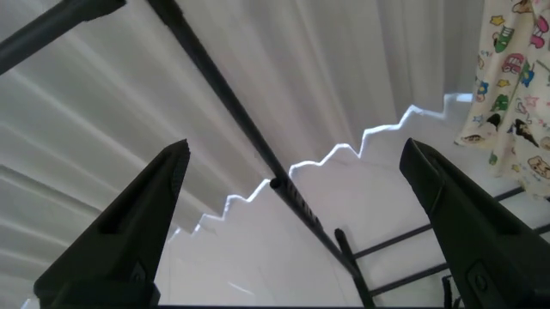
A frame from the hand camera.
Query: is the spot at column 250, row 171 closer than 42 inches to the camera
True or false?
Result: false
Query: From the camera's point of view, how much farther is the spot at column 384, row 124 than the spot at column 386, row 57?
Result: 11.0 inches
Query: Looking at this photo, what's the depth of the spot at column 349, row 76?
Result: 45.0 inches
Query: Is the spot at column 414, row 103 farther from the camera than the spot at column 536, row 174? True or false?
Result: true
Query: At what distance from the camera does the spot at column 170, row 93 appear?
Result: 38.9 inches
